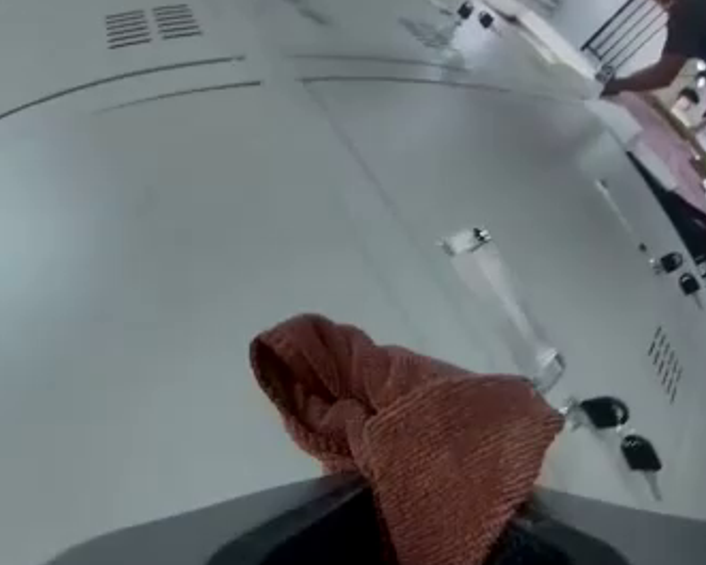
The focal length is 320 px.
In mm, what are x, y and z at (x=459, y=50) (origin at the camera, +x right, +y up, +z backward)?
(121, 291, -343)

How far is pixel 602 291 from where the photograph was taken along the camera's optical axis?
223 mm

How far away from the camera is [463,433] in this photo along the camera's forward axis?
0.221 feet

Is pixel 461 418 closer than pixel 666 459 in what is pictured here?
Yes

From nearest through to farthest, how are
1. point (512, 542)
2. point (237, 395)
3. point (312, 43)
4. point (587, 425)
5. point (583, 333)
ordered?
point (512, 542)
point (237, 395)
point (587, 425)
point (583, 333)
point (312, 43)

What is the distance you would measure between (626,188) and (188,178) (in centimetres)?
53.0

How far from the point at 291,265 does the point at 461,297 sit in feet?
0.292

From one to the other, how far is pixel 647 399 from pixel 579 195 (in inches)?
8.35

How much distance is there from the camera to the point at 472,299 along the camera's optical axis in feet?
0.546

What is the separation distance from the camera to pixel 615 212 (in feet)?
1.016

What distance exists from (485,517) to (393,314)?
98 millimetres

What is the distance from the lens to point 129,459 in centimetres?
8.8

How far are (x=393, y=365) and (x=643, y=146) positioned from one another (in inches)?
58.21

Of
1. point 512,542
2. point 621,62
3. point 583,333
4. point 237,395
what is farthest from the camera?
point 621,62

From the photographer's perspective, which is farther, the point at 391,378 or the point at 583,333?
the point at 583,333

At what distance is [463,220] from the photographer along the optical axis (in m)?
0.194

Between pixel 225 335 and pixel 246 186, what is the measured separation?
74mm

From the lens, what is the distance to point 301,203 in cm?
15.8

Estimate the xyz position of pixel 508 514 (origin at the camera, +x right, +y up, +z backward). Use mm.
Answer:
(33, -52, -55)

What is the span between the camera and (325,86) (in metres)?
0.211

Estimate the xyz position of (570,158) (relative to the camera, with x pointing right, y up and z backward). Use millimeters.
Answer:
(249, 153, -318)

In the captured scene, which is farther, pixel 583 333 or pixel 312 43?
pixel 312 43

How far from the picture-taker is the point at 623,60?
3468 millimetres
